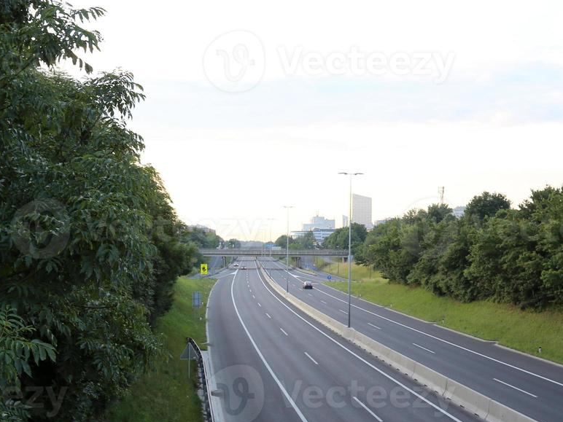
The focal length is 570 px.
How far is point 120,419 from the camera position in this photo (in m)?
14.2

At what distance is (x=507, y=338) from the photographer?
1308 inches

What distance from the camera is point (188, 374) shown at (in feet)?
74.3

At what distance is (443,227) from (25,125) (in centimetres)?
4926

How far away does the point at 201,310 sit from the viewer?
47.0m

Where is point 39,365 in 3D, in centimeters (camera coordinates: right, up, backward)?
(-302, -194, -697)

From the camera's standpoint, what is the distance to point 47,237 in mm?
4576

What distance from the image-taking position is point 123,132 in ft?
26.6

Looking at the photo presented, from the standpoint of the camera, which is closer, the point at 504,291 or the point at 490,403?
the point at 490,403

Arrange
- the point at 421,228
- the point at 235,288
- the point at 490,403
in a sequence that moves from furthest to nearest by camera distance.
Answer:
the point at 235,288 > the point at 421,228 > the point at 490,403

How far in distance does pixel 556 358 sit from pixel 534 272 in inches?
306

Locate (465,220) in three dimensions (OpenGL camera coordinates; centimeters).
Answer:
(1646, -93, -5070)

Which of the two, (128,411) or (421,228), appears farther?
(421,228)

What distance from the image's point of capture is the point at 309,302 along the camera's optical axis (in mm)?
54668

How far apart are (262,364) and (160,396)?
31.3 ft

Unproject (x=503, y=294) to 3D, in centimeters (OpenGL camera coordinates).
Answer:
(1510, -570, -3820)

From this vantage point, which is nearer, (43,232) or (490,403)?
(43,232)

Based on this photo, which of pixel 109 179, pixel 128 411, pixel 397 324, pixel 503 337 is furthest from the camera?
pixel 397 324

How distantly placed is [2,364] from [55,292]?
1.17 meters

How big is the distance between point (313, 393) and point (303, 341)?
12.1 m

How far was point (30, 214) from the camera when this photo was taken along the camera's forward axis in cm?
477

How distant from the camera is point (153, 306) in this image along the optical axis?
2489 centimetres

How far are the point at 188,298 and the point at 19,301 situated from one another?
5030 centimetres
